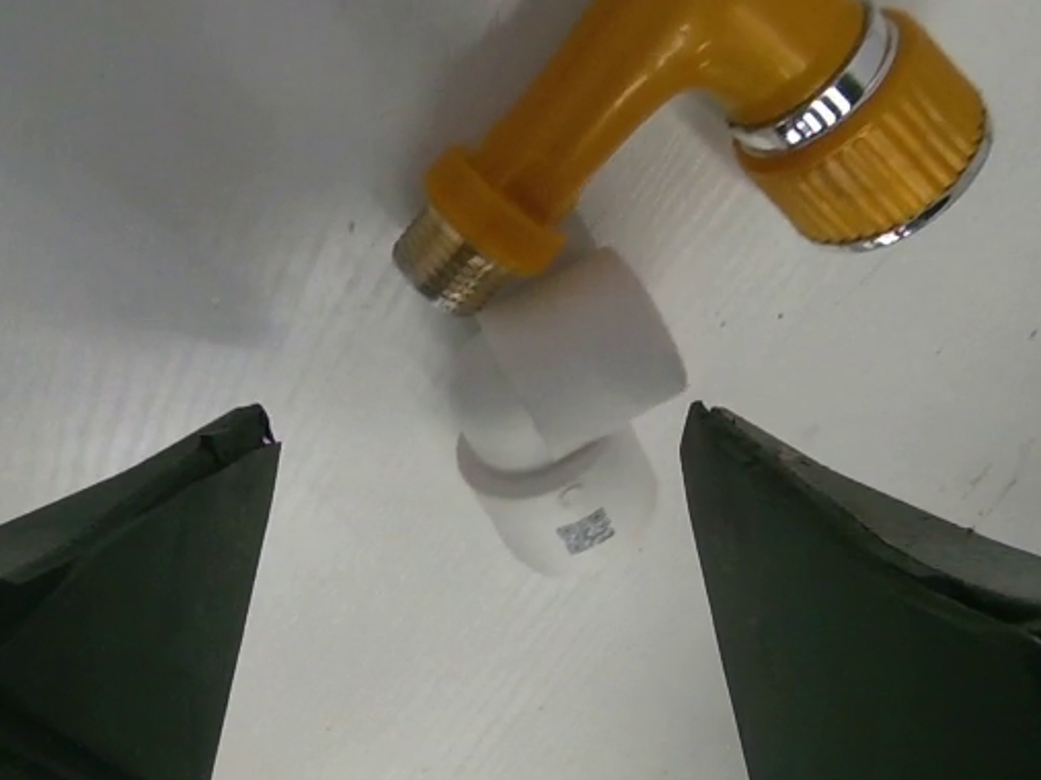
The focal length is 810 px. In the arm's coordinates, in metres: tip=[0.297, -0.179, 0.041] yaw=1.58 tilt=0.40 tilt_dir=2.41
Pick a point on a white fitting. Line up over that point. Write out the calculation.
White fitting: pixel (571, 358)
Going straight down, the gripper lands at: (461, 382)
Offset right in the picture ≈ 0.017 m
Offset up in the picture ≈ 0.013 m
Picture right, in the arm's axes = (cos(yaw), sin(yaw)) = (cos(1.58), sin(1.58)) = (-0.009, 1.000)
Picture up, in the arm's axes = (-sin(yaw), cos(yaw)) = (-1.000, -0.009)
Move = offset right × picture right + offset up × picture up = 0.017 × (-0.009, 1.000) + 0.013 × (-1.000, -0.009) = (-0.013, 0.017) m
New position = tip + move = (0.297, -0.179) + (-0.013, 0.017) = (0.284, -0.162) m
Length of the move = √((-0.013)² + 0.017²) = 0.021 m
Lined up to begin with (within 0.02 m)? 0.021 ≥ 0.02, so no
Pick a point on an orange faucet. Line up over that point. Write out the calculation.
Orange faucet: pixel (859, 124)
Going straight down, the gripper lands at: (461, 382)
Offset right in the picture ≈ 0.063 m
Offset up in the picture ≈ 0.052 m
Picture right, in the arm's axes = (cos(yaw), sin(yaw)) = (cos(1.58), sin(1.58)) = (-0.009, 1.000)
Picture up, in the arm's axes = (-sin(yaw), cos(yaw)) = (-1.000, -0.009)
Move = offset right × picture right + offset up × picture up = 0.063 × (-0.009, 1.000) + 0.052 × (-1.000, -0.009) = (-0.053, 0.063) m
New position = tip + move = (0.297, -0.179) + (-0.053, 0.063) = (0.244, -0.116) m
Length of the move = √((-0.053)² + 0.063²) = 0.082 m
Lined up to begin with (within 0.02 m)? 0.082 ≥ 0.02, so no
